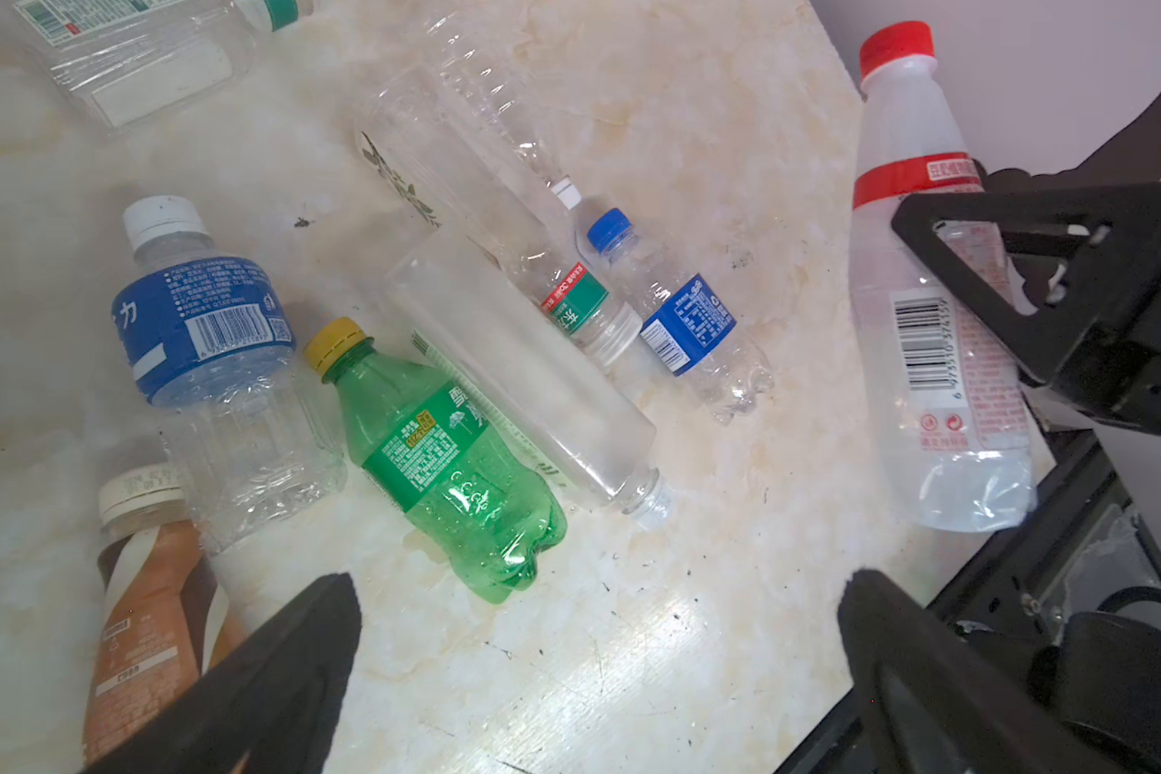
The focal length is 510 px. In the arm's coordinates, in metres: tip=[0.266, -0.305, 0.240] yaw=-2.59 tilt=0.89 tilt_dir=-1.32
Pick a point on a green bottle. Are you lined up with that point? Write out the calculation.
Green bottle: pixel (476, 501)
Where the gripper would land if it went straight down: (460, 557)
Offset right in the image ≈ 0.005 m
Offset up in the image ≈ 0.024 m
Image right, in the arm's axes = (cos(yaw), sin(yaw)) = (cos(-2.59), sin(-2.59)) = (-0.852, -0.524)
Image up, in the arm's axes = (-sin(yaw), cos(yaw)) = (0.524, -0.852)
Move = offset right * image right + offset up * image up = 0.005 * (-0.852, -0.524) + 0.024 * (0.524, -0.852) = (0.008, -0.023) m
New position = tip + move = (0.266, -0.305) + (0.008, -0.023) = (0.274, -0.328) m
Length of the move = sqrt(0.008^2 + (-0.023)^2) = 0.024 m
Lined up (within 0.02 m)? 0.024 >= 0.02, so no
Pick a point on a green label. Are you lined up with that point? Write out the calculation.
Green label: pixel (415, 456)
Where the gripper would land if it went straight down: (460, 557)
Offset right in the image ≈ -0.027 m
Offset up in the image ≈ 0.042 m
Image right, in the arm's axes = (cos(yaw), sin(yaw)) = (cos(-2.59), sin(-2.59)) = (-0.852, -0.524)
Image up, in the arm's axes = (-sin(yaw), cos(yaw)) = (0.524, -0.852)
Move = offset right * image right + offset up * image up = -0.027 * (-0.852, -0.524) + 0.042 * (0.524, -0.852) = (0.045, -0.022) m
New position = tip + move = (0.266, -0.305) + (0.045, -0.022) = (0.311, -0.327) m
Length of the move = sqrt(0.045^2 + (-0.022)^2) = 0.050 m
Lined up (within 0.02 m)? 0.050 >= 0.02, so no
